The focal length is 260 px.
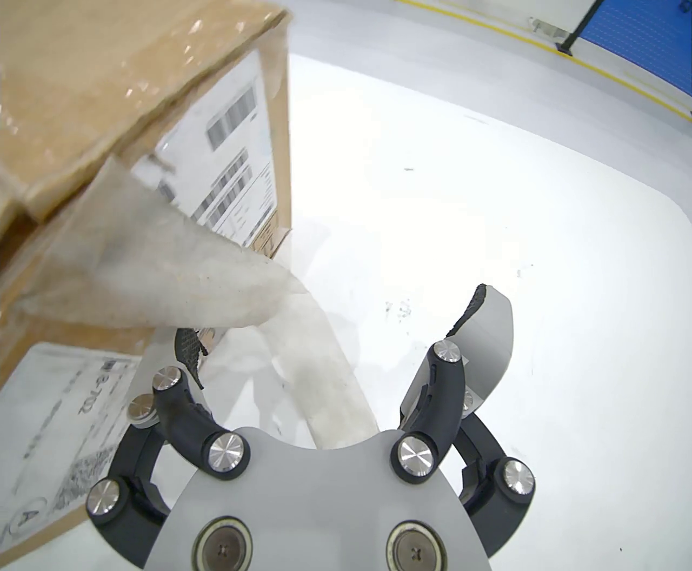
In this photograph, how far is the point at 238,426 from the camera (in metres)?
0.186

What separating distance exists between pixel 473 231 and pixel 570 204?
0.515ft

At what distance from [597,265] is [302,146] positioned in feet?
1.182

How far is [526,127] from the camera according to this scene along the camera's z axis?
137.7 cm

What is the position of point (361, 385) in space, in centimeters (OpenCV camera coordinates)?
(2.8, 8.2, 20.3)

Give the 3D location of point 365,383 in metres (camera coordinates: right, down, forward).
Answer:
(0.031, 0.081, 0.203)

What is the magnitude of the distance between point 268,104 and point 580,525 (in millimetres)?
360

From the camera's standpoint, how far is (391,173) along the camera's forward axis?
28.5 cm

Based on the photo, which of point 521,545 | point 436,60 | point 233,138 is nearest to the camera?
point 233,138

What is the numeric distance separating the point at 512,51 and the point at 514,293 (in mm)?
2508

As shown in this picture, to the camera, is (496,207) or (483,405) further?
(496,207)

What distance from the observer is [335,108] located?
1.030 ft

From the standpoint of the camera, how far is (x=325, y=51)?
145.7cm

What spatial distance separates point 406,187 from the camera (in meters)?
0.279

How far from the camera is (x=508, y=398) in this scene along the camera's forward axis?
20.8 centimetres

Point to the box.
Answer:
[107,92]

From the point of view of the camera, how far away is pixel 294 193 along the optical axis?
0.860 ft
